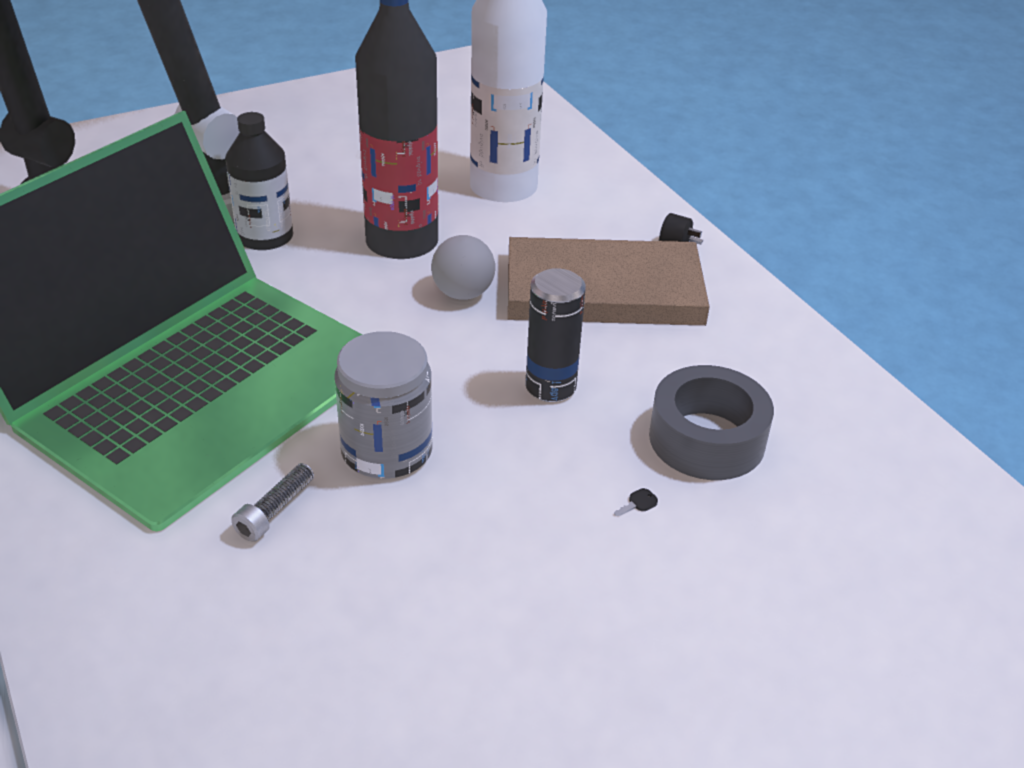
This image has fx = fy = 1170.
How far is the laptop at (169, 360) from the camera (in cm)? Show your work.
Physical size ~ 35.1 cm
Edge pixels: (27, 181), (252, 464)
Apparent size = sqrt((252 - 27)**2 + (464 - 181)**2) = 362 px
Depth = focal length * physical size / apparent size = 1170 * 35.1 / 362 = 113.4 cm
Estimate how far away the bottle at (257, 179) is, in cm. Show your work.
Physical size ~ 16.1 cm
Edge pixels: (249, 112), (267, 249)
Apparent size = sqrt((267 - 249)**2 + (249 - 112)**2) = 138 px
Depth = focal length * physical size / apparent size = 1170 * 16.1 / 138 = 136.5 cm
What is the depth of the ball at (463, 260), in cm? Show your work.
Physical size ~ 7.0 cm
Edge pixels: (463, 235), (463, 299)
Apparent size = 299 - 235 = 64 px
Depth = focal length * physical size / apparent size = 1170 * 7.0 / 64 = 128.0 cm
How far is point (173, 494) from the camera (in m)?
1.058
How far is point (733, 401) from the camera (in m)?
1.159
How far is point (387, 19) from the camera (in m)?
1.213
